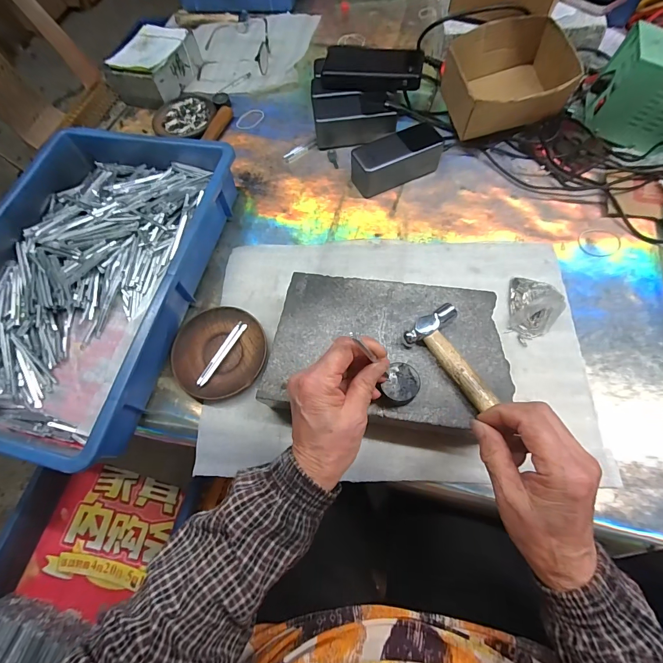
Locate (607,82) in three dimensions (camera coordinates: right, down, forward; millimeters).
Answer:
(394, -356, 492)

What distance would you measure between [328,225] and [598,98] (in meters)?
0.436

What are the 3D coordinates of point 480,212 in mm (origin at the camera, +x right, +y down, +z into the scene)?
(214, -170, 493)

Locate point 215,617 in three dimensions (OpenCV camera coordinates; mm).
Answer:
(-80, 198, 238)

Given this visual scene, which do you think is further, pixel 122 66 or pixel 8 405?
pixel 122 66

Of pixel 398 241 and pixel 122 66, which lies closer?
pixel 398 241

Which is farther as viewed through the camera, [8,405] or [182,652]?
[8,405]

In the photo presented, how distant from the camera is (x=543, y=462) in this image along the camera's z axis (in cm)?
22.5

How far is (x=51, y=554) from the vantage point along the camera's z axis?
59.6 centimetres

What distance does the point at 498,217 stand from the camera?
0.487 meters

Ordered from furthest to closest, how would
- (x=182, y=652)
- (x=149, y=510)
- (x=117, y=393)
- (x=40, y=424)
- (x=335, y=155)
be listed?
(x=149, y=510), (x=335, y=155), (x=40, y=424), (x=117, y=393), (x=182, y=652)

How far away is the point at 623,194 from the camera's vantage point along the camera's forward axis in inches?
18.86

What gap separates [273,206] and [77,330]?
1.033 feet

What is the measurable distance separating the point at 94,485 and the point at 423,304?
67.6 cm

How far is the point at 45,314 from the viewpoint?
43.8 centimetres

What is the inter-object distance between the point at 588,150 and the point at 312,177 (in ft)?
1.317

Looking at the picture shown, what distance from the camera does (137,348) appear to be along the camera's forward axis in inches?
14.30

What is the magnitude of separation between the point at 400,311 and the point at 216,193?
0.942 feet

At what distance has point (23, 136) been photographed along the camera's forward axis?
822 millimetres

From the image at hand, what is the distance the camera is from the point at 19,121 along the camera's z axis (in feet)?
2.679

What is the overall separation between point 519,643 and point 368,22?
3.297 feet

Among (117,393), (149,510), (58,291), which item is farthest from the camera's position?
(149,510)

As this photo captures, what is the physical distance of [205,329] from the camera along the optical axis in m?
0.437
